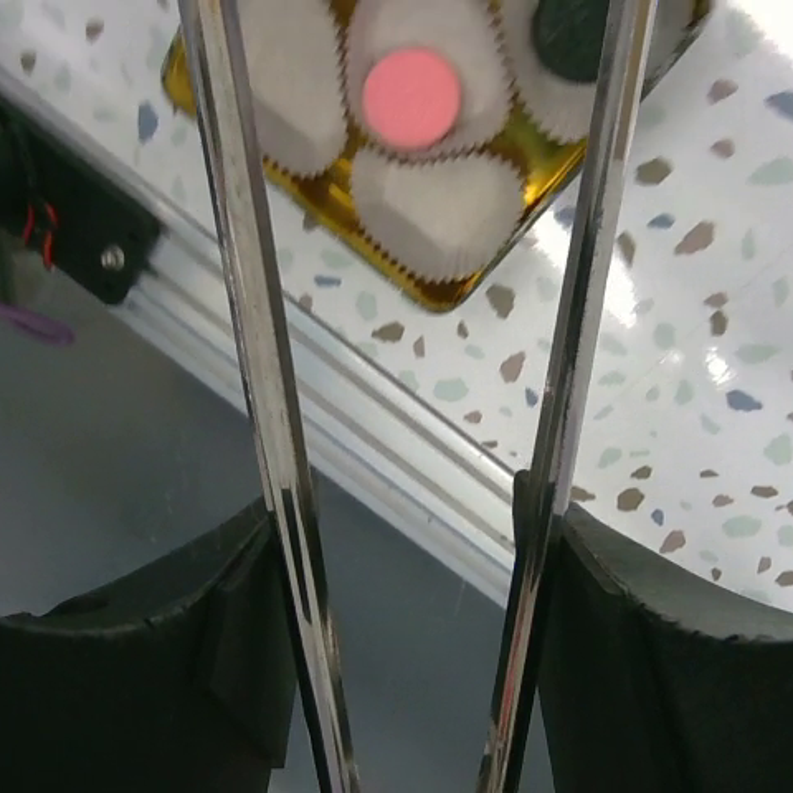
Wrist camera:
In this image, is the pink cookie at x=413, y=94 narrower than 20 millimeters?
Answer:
No
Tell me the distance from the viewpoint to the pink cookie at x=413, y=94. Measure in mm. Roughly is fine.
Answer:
Roughly 290 millimeters
